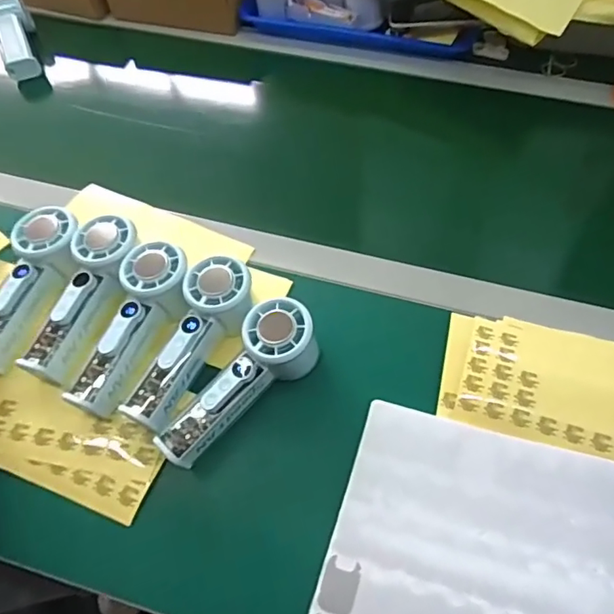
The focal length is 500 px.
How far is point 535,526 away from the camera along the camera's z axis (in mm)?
366

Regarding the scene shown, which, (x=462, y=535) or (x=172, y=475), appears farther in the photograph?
(x=172, y=475)

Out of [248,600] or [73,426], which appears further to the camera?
[73,426]

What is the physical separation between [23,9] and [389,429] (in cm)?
77.5

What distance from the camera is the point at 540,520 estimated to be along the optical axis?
1.203 ft

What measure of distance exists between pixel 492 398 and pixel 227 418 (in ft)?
0.729

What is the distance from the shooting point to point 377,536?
379mm

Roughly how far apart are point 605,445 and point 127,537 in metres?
0.385

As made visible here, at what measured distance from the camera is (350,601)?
36.2cm

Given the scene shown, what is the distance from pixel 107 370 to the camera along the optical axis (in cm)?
43.8

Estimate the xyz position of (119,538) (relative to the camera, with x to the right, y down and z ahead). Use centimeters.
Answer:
(-14.0, 17.5, 41.1)

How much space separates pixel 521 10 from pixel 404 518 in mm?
548

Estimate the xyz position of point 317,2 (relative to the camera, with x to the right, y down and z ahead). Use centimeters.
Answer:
(1.7, -41.7, 67.4)

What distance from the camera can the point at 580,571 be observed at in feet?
1.144

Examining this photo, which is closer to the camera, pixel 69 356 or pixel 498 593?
pixel 498 593

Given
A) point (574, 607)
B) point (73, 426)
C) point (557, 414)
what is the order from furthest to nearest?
point (73, 426) → point (557, 414) → point (574, 607)

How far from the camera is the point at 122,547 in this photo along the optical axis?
1.342ft

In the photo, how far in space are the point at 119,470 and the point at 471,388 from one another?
297mm

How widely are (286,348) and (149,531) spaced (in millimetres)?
174

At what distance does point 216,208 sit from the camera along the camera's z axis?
4.352ft

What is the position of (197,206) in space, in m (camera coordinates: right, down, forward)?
(-0.271, -0.257, 1.315)

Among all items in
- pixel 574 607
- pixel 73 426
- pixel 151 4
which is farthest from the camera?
pixel 151 4

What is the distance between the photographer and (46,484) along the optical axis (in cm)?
43.3
